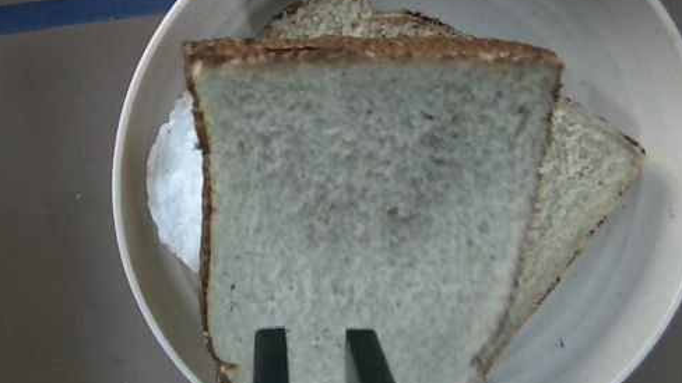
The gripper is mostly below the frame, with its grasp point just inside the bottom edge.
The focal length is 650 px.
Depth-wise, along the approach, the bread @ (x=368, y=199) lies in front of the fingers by 43 mm.
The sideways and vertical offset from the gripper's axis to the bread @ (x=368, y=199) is 19 mm to the right and 35 mm up.
